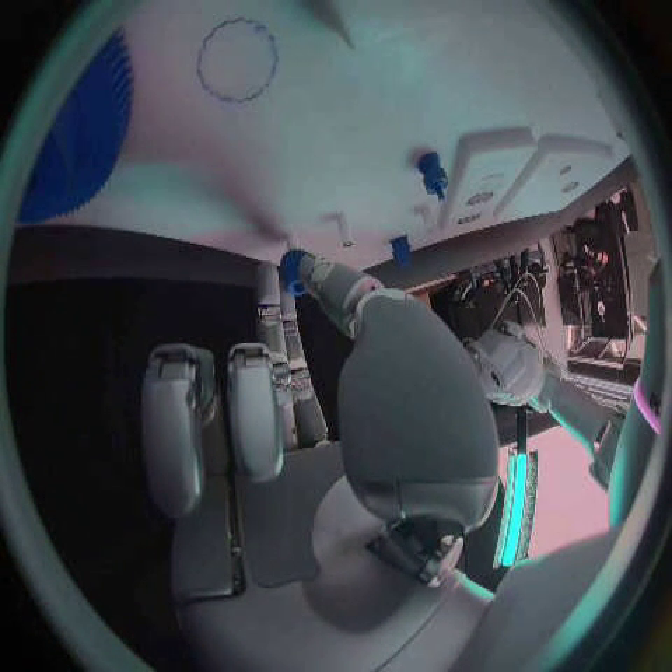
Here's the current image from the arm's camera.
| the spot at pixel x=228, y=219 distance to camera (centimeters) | 10 |
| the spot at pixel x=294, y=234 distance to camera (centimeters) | 14 |
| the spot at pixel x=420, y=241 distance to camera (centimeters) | 22 |
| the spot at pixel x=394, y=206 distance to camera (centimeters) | 13 |
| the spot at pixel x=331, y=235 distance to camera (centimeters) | 16 |
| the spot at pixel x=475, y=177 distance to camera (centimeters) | 9 |
